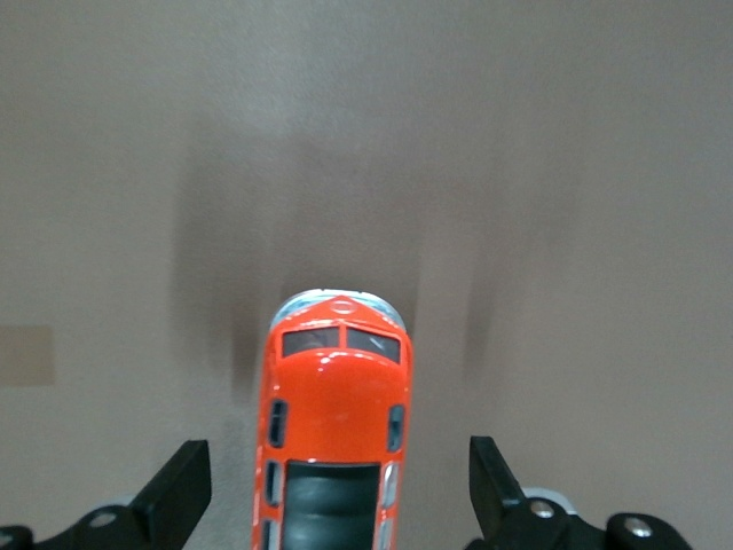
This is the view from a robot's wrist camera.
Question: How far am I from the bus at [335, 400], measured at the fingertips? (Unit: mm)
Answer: 49 mm

